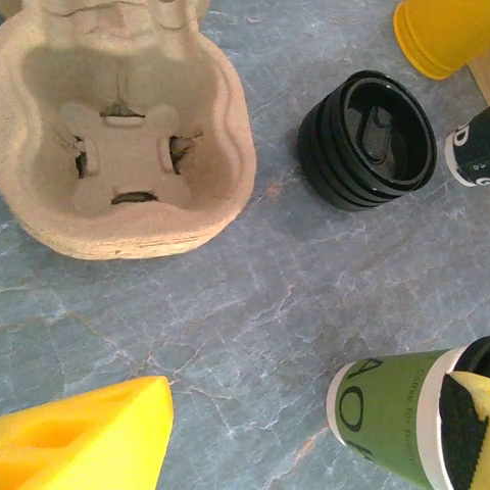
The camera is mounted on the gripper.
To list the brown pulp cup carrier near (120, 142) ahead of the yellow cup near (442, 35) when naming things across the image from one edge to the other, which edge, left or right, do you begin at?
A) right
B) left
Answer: B) left
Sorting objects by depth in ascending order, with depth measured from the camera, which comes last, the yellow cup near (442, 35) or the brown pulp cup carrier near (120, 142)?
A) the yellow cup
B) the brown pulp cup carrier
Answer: A) the yellow cup
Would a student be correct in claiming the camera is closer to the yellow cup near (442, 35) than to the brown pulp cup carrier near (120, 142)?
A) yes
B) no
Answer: B) no
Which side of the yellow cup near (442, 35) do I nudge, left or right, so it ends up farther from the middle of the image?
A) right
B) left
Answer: B) left
